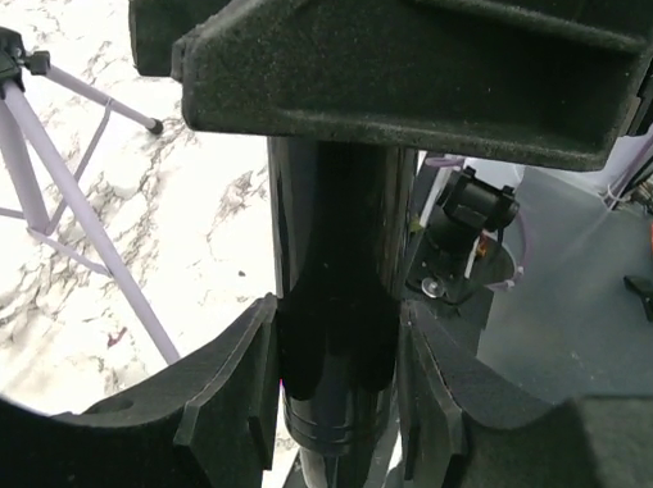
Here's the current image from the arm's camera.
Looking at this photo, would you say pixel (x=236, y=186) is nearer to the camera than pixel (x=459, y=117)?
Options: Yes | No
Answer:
No
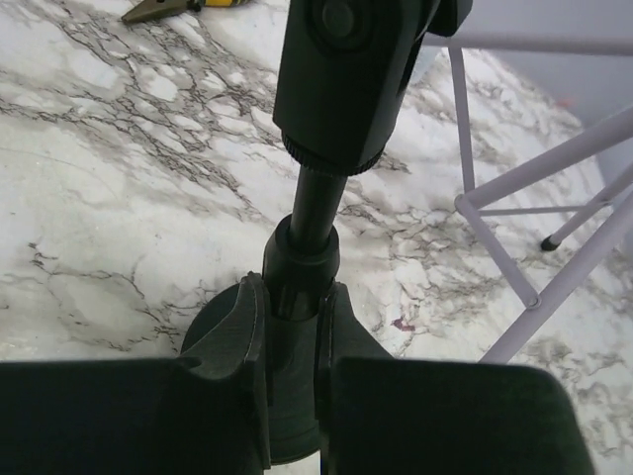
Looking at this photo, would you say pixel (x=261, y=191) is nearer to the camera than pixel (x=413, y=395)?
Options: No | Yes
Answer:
No
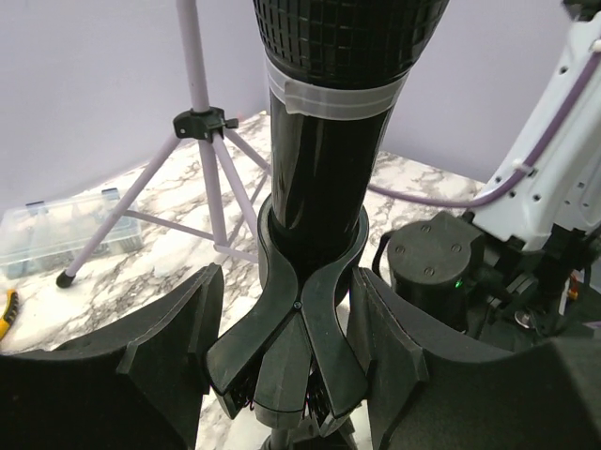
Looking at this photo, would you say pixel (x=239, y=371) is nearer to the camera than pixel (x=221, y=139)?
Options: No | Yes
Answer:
Yes
